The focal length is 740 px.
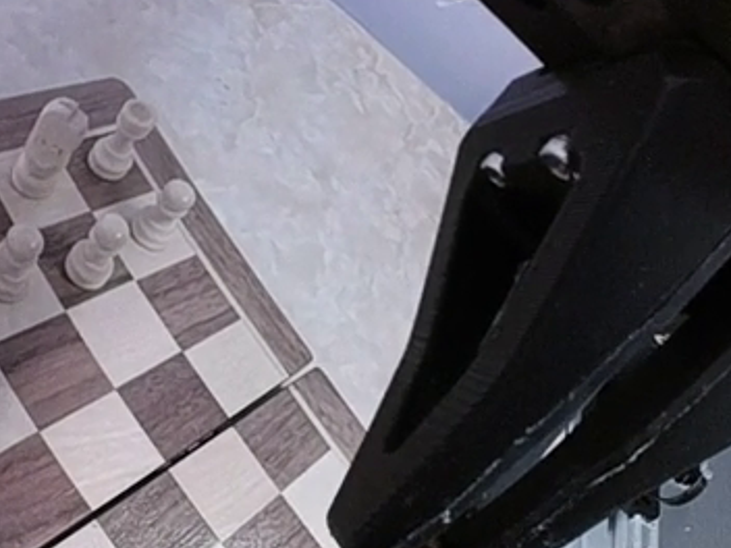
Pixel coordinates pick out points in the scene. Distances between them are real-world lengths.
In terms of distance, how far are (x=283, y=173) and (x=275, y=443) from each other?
0.534 feet

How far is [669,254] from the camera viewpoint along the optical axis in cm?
8.0

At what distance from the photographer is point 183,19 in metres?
0.381

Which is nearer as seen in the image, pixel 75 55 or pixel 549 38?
pixel 549 38

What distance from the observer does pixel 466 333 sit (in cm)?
11.2

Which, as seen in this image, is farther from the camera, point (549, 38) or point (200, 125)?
point (200, 125)

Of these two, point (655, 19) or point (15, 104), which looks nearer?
point (655, 19)

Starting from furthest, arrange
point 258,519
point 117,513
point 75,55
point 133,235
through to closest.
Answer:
1. point 75,55
2. point 133,235
3. point 258,519
4. point 117,513

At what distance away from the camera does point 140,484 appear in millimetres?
209

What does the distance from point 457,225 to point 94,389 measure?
14.5 cm

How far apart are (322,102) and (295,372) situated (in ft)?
0.677

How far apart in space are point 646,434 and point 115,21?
0.337 m

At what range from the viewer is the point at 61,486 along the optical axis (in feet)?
0.629

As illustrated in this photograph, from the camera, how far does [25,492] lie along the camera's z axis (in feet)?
0.604

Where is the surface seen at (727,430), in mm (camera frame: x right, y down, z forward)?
(49, 22, 90)

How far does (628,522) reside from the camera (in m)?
0.403

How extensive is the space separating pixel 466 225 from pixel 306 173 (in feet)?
0.890

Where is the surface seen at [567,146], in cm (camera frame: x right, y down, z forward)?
(2.7, -1.7, 9.5)

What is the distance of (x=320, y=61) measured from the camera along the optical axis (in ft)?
1.468

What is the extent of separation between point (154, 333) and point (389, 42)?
1.407 feet

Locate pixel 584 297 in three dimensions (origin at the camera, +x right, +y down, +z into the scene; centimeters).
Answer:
(2.5, 0.3, 8.3)

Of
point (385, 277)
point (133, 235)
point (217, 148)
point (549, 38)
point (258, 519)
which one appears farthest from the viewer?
point (385, 277)

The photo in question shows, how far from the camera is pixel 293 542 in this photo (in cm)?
23.3
